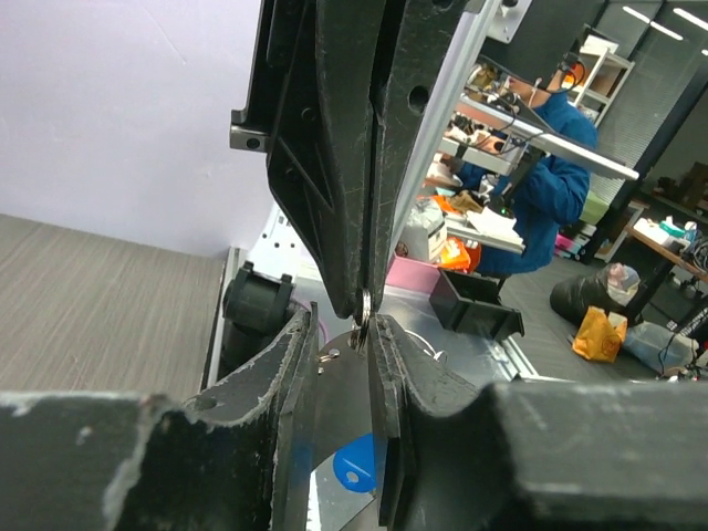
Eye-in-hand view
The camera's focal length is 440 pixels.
**Based on this photo, what's the distance between the spot at <138, 166> and the spot at <303, 455> in cm? Digits only.**
73

**Identify whichever of the spot at <437, 220> and the spot at <571, 370> lies farther from the camera.**
spot at <571, 370>

**what is distance of the spot at <303, 455> to the camera
(Unit: cm) Digits only.**
12

**How far does the spot at <107, 337> lie from the point of view of this shot in cm? Digits only.**
54

**how far away is the spot at <451, 19> from the camera in this shot
(Unit: cm) Digits only.**
14

**What distance separates the spot at <451, 19> from the spot at <437, 220> in cm? Digits only.**
76

**What's the depth to the spot at <138, 166> in cm? Digits only.**
72

